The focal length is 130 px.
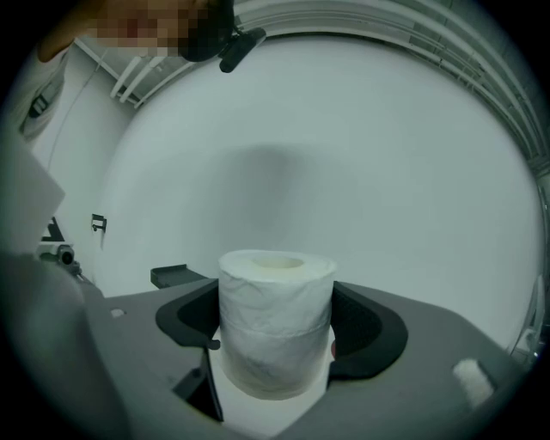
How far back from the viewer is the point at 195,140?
331 mm

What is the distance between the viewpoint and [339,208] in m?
0.210

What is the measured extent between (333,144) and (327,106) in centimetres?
13.0

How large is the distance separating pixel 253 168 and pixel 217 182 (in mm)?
88

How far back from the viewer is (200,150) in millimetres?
312

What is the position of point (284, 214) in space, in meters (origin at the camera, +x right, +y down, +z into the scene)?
(0.015, -0.006, 0.229)

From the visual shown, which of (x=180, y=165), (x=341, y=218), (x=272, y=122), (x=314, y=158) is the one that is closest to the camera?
(x=341, y=218)

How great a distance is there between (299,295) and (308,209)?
0.582 feet

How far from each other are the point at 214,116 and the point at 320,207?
0.437 meters

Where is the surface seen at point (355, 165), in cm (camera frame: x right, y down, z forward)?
(15.3, -10.1, 21.6)

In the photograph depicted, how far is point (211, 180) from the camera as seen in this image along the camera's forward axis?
27.9 cm

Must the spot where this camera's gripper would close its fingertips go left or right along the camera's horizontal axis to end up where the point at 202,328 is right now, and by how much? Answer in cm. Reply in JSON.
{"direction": "left", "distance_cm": 3.4}

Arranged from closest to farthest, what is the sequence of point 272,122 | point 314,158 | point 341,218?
point 341,218 < point 314,158 < point 272,122

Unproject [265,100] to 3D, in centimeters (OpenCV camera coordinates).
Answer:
(-3.1, -34.5, 30.2)

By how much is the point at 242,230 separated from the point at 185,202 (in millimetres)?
184

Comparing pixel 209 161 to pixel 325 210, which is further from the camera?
pixel 209 161

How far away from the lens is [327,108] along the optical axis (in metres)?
0.252

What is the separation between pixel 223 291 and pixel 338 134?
323mm

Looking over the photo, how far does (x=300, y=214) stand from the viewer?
0.223m

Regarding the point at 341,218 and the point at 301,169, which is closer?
the point at 341,218

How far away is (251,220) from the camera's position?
0.787ft

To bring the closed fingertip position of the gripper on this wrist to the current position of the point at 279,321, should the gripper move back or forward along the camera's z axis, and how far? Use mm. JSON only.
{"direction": "back", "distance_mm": 53}

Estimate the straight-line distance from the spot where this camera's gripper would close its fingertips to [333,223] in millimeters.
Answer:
152

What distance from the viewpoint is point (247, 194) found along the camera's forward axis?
252mm

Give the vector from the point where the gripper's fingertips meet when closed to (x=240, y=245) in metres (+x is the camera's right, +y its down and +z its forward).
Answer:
(-0.060, -0.001, 0.130)

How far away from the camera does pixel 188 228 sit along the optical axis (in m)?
0.271
